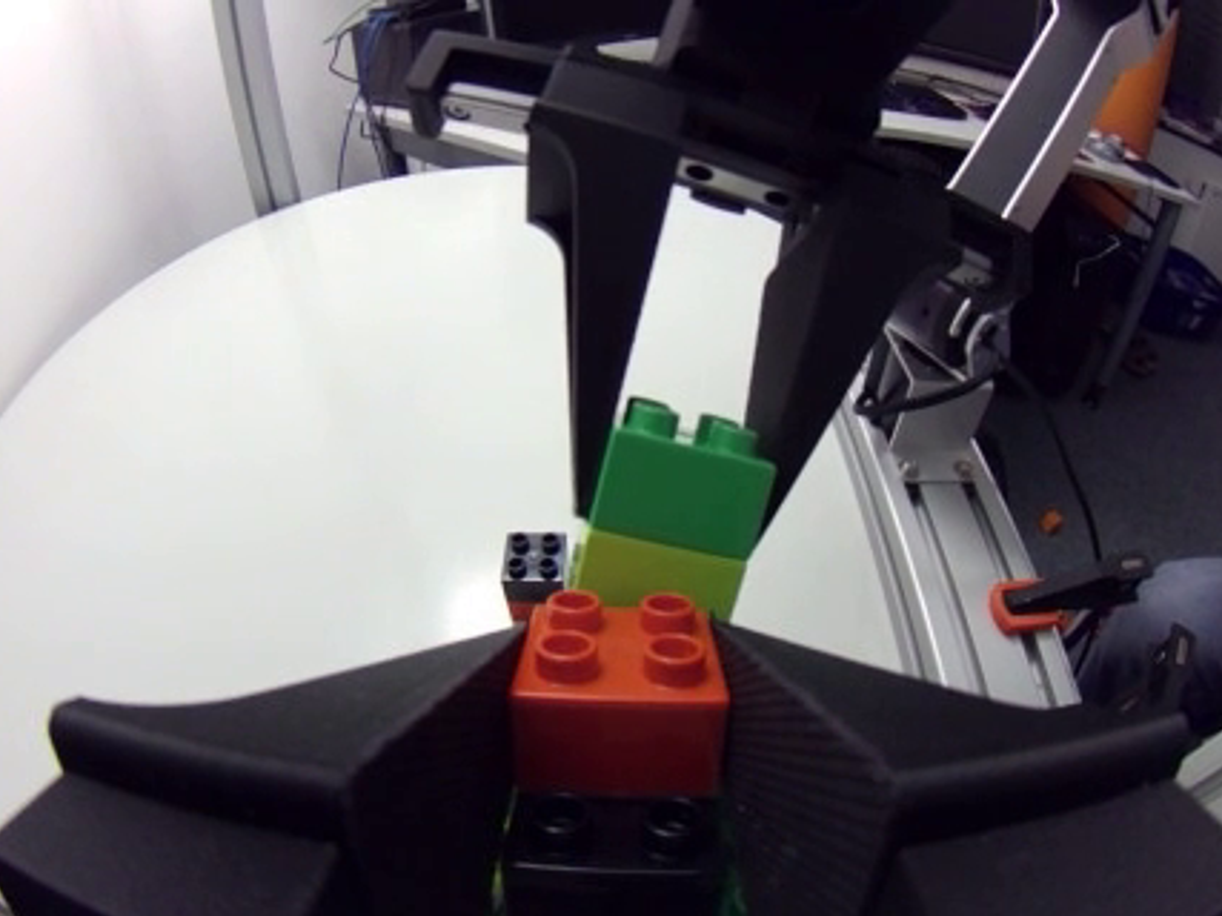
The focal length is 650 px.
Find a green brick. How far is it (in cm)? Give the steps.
Location: (685, 488)
Edge pixels: (604, 459), (765, 499)
Size in pixels = sqrt((765 - 604)^2 + (499 - 459)^2) = 166 px
Physical size: about 3.0 cm
Distance = focal length * physical size / size in pixels = 650 * 3.0 / 166 = 11.7 cm
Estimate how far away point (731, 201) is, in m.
0.156
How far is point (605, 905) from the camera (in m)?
0.076
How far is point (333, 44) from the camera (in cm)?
117.2
